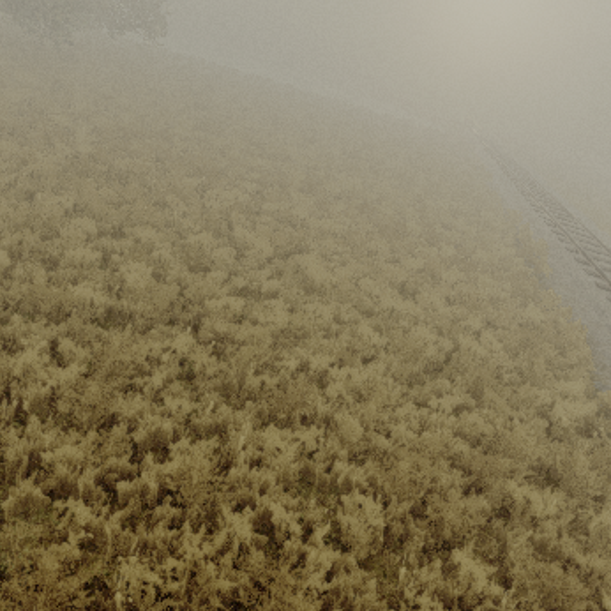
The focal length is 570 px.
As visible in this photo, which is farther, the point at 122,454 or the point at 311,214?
the point at 311,214

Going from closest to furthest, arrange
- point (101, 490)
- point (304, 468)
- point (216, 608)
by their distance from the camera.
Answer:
point (216, 608) → point (101, 490) → point (304, 468)

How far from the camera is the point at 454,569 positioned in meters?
6.44

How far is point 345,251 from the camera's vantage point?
14094mm

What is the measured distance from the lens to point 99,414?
23.3ft

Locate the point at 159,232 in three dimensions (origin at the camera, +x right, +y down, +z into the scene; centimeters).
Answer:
(-304, -162, 1226)

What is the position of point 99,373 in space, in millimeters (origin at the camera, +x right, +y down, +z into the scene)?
(-2679, 845, 7941)

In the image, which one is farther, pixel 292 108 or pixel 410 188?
pixel 292 108

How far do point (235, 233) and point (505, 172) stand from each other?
27.0 meters

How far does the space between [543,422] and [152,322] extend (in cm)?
651

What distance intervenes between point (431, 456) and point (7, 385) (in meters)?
5.43

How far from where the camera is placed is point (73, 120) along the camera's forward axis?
19.5 metres

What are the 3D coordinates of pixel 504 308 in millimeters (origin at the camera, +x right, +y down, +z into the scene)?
(4993, 28, 13780)

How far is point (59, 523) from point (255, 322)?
4.74 metres

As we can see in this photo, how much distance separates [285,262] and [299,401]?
17.7ft

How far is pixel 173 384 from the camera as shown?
7719 millimetres

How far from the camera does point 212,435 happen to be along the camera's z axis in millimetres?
7654

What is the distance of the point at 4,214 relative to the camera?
36.5 ft

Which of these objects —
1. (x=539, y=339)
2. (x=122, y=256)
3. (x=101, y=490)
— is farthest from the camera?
(x=539, y=339)

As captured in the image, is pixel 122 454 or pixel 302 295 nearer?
pixel 122 454

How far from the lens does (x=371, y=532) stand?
264 inches
